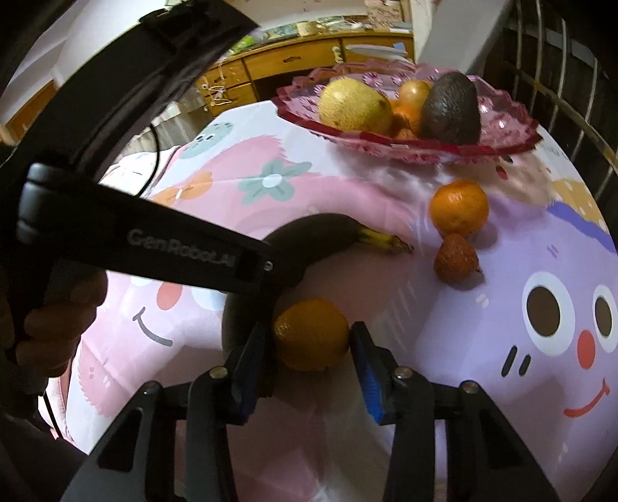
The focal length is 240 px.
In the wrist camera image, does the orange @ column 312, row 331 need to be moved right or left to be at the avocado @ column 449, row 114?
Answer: Right.
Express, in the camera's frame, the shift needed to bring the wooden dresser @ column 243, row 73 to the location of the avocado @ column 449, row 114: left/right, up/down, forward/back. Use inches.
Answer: Right: 17.6 inches, down: 34.0 inches, back: 29.3 inches.
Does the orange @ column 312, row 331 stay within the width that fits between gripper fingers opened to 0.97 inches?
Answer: No.
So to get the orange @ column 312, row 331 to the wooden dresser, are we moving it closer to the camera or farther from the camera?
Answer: Farther.
